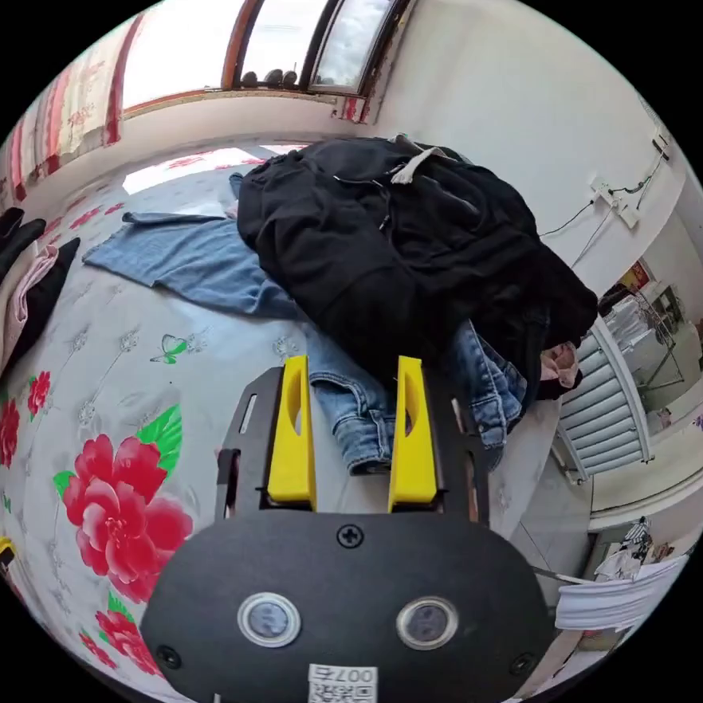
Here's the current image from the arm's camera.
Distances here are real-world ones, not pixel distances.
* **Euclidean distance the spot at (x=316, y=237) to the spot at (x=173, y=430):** 11.5 in
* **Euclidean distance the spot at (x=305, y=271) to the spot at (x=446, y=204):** 8.1 in
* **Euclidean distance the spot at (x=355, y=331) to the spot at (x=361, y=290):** 1.8 in
